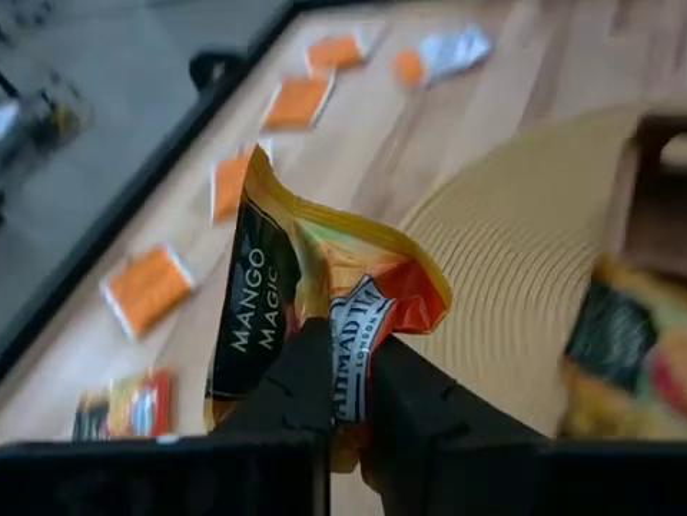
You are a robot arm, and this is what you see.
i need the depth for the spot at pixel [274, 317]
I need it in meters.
Approximately 0.103 m
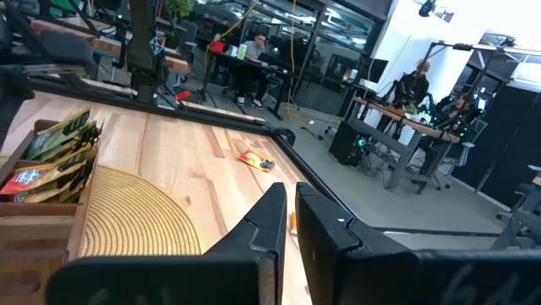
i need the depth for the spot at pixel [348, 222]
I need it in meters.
Approximately 0.072 m
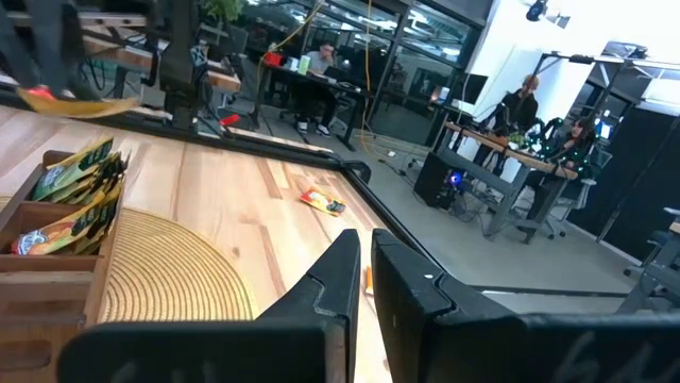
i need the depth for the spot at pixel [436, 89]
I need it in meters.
Approximately 4.548 m
